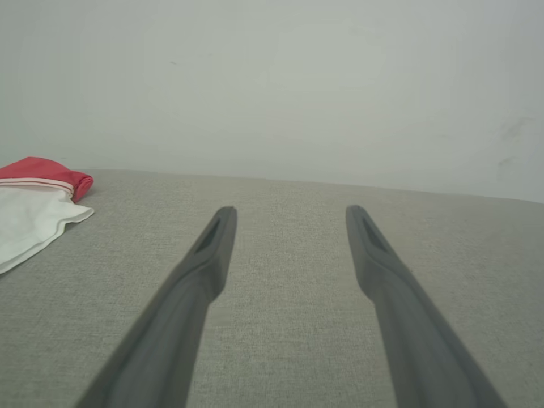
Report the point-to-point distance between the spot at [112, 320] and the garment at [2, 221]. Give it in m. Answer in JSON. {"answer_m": 0.173}
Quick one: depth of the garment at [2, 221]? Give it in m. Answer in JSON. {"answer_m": 0.291}
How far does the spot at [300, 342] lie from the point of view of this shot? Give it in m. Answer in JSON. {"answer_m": 0.221}
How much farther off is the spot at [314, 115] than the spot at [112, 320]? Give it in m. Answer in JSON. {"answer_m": 0.391}
